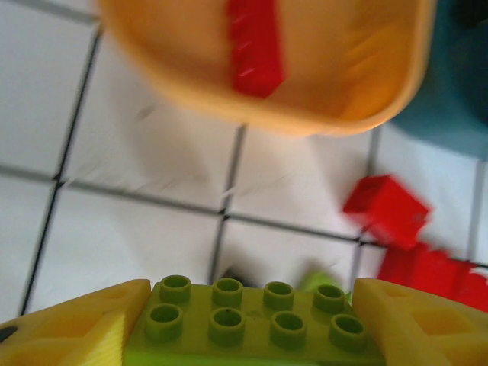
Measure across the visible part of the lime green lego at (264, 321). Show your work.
Real span ≈ 5.7 cm
Edges: (138, 321), (359, 321)
Span in pixels = 359 − 138 = 221 px
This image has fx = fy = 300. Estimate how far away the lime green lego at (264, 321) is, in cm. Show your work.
Depth = focal length × real span / span in pixels = 300 × 5.7 / 221 = 7.7 cm
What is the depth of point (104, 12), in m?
0.121
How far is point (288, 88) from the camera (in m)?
0.204
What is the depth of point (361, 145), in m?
0.219
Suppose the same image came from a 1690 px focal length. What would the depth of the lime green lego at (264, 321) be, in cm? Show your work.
Depth = focal length × real span / span in pixels = 1690 × 5.7 / 221 = 43.6 cm
